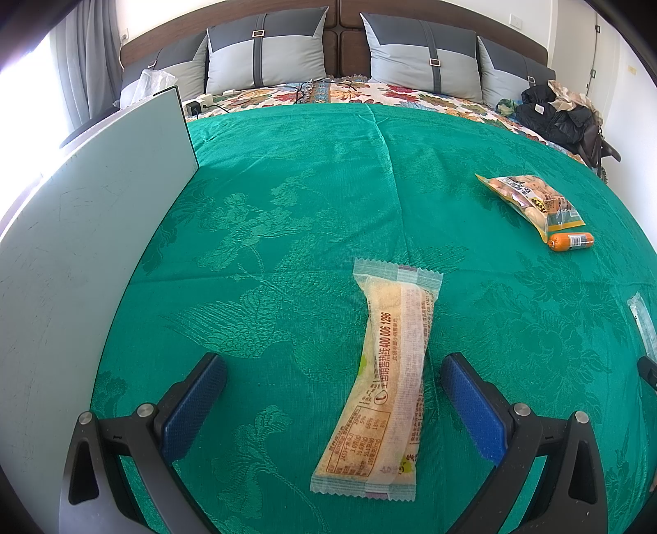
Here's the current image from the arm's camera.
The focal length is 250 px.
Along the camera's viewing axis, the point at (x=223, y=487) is 75 mm out.
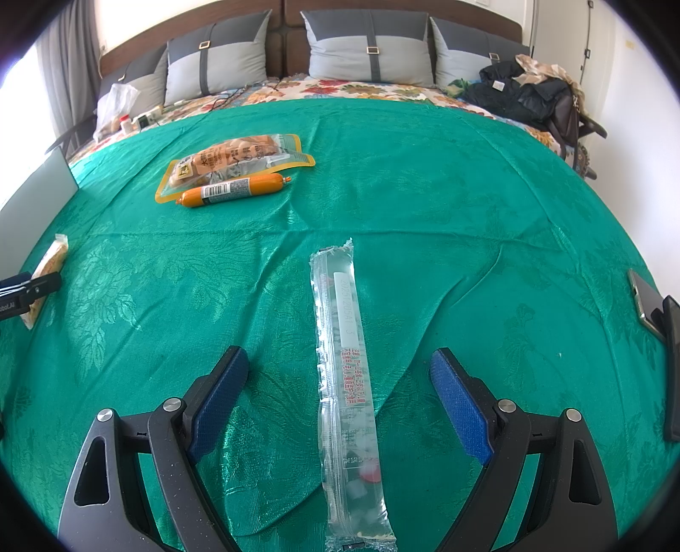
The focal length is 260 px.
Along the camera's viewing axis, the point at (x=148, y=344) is 119 mm out.
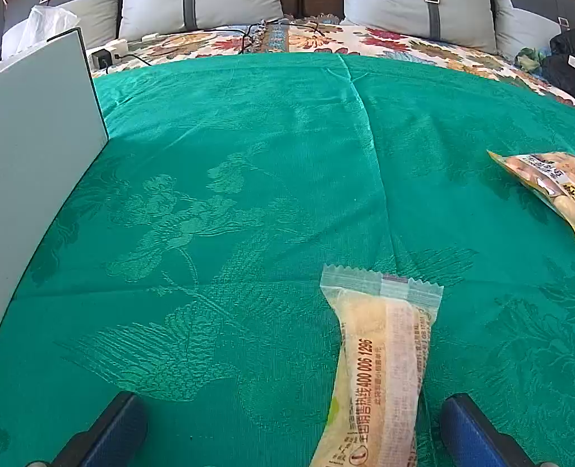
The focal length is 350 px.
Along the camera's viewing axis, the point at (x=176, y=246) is 158 mm out.
